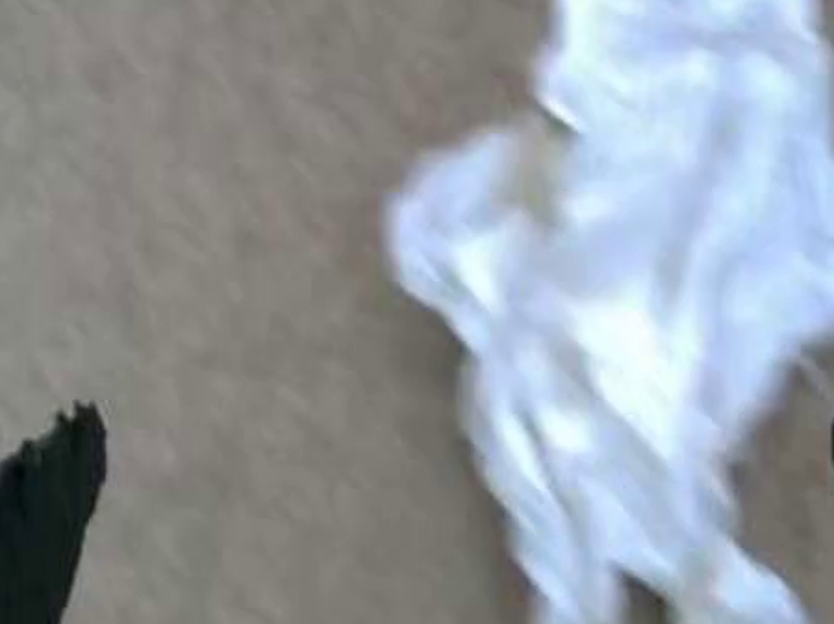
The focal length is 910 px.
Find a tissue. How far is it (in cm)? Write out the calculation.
Position in the image: (644, 315)
Edges: (388, 261), (814, 350)
Apparent size = sqrt((814 - 388)^2 + (350 - 261)^2) = 435 px
Actual size ≈ 10.0 cm
Depth = focal length * actual size / apparent size = 910 * 10.0 / 435 = 20.9 cm
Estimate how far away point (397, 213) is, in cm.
21.9
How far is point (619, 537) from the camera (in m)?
0.202
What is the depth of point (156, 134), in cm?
22.4
